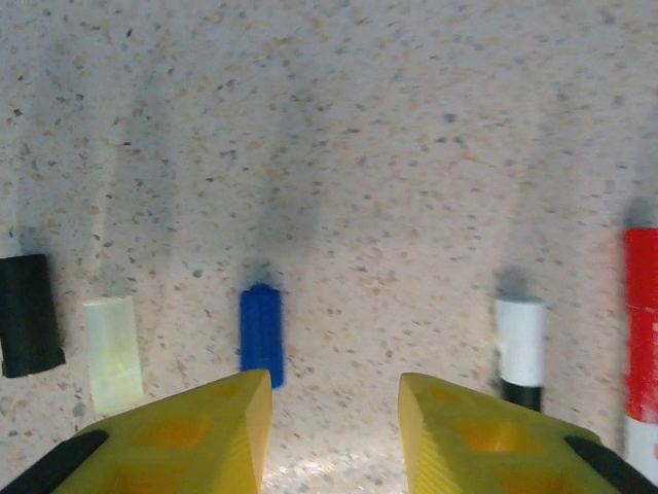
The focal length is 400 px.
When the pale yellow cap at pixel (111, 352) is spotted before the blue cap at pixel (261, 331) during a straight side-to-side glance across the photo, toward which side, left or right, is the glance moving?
right
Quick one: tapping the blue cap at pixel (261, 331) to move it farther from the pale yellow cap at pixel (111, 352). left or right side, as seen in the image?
left
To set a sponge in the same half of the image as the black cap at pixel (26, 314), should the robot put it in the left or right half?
left
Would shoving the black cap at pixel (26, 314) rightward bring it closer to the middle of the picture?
yes
